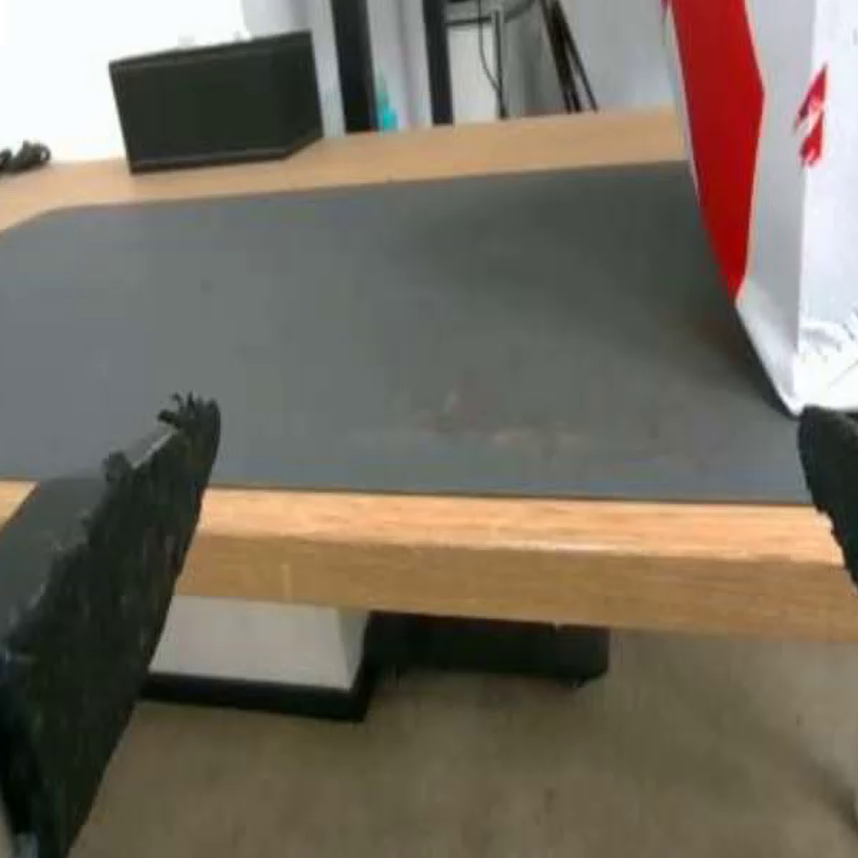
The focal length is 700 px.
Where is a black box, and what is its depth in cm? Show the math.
Position in the image: (221, 103)
Opposite edges: (119, 120), (316, 90)
Apparent size = √((316 − 119)² + (120 − 90)²) = 199 px
Physical size ≈ 22.6 cm
Depth = focal length × physical size / apparent size = 700 × 22.6 / 199 = 79.5 cm
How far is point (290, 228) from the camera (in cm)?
54.1
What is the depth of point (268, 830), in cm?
111.0
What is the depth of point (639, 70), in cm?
285.9
